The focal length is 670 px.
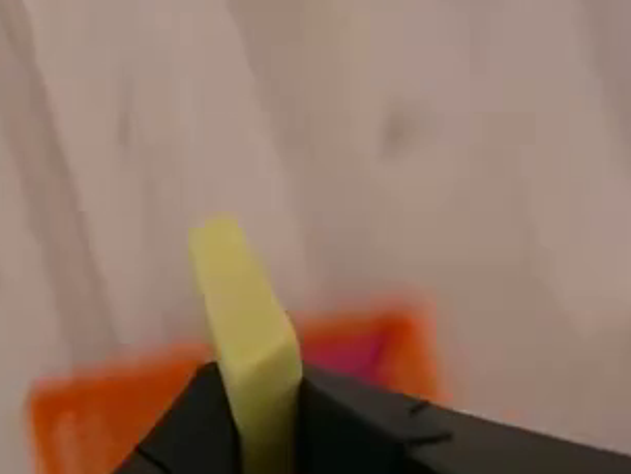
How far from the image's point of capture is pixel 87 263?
0.298 meters

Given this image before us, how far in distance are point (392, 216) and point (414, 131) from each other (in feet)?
0.126

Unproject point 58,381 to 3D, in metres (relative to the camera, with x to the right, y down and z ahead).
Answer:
(-0.118, 0.066, 0.292)

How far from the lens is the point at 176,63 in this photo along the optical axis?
1.013 ft

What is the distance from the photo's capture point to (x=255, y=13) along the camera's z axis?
0.312m

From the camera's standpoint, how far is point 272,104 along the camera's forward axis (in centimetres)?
30.8

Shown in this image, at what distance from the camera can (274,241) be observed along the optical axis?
0.302 meters

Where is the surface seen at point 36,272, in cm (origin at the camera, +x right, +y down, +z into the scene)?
(-13.0, 1.6, 29.7)

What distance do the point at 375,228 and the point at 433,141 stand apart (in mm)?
45

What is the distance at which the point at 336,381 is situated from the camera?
93 millimetres

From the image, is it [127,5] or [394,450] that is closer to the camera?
[394,450]

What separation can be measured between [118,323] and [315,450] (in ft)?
0.748

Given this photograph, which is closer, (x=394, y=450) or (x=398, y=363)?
(x=394, y=450)

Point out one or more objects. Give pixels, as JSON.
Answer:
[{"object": "orange mesh tray", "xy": [133, 429]}, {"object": "flat yellow pack", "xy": [243, 336]}]

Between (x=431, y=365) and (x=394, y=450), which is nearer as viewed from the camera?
(x=394, y=450)

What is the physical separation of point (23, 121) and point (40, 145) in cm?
1.5

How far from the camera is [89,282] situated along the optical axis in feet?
0.976

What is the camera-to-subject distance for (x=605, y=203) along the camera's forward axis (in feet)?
1.017
